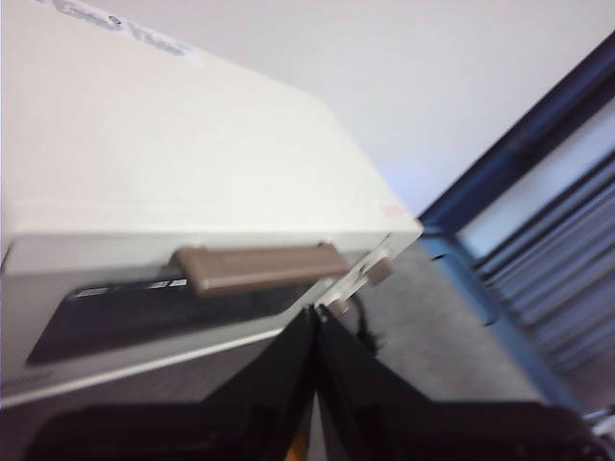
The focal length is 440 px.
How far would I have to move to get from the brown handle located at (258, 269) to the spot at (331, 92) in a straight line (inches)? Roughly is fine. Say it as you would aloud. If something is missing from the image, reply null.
Twenty-seven inches

